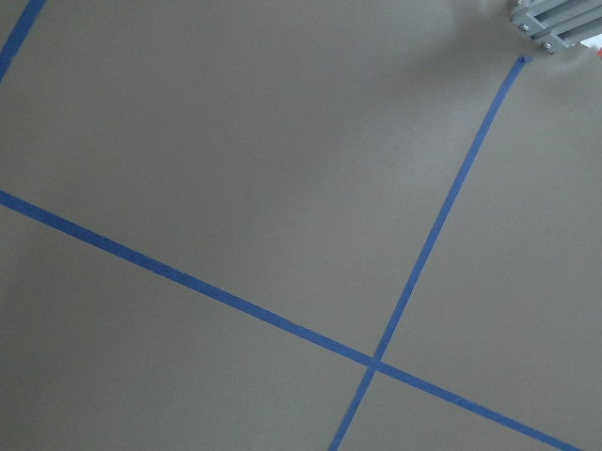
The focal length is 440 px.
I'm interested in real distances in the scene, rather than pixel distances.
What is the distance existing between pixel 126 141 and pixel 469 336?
385 millimetres

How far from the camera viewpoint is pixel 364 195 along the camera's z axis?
1.372 feet

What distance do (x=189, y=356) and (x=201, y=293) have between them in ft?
0.186

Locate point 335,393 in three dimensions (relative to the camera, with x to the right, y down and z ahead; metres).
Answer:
(0.033, 0.161, 0.425)

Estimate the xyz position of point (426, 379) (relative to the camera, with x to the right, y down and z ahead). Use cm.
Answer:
(12.9, 15.6, 45.2)

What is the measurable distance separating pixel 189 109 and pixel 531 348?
0.437 m

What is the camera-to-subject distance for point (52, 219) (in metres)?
0.347

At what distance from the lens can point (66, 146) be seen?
346 millimetres

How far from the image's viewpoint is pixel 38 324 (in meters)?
0.350

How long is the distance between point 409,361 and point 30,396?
1.122 ft

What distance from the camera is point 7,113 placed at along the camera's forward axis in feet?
1.094

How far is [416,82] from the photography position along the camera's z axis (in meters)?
0.423

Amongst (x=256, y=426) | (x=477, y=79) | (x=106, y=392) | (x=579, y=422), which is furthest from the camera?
(x=579, y=422)

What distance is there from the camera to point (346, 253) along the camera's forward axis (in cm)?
41.8

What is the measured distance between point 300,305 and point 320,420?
0.116 meters

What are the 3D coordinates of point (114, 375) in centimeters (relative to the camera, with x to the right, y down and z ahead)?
(-15.8, 12.4, 36.9)

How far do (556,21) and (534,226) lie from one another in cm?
20.5

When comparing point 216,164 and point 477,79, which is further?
point 477,79

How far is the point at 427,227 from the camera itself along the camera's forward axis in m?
0.439

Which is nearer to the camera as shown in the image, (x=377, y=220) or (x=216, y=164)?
(x=216, y=164)

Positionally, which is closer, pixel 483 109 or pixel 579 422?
pixel 483 109

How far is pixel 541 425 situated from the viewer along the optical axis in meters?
0.498

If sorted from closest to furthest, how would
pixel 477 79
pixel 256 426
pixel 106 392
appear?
pixel 106 392
pixel 256 426
pixel 477 79
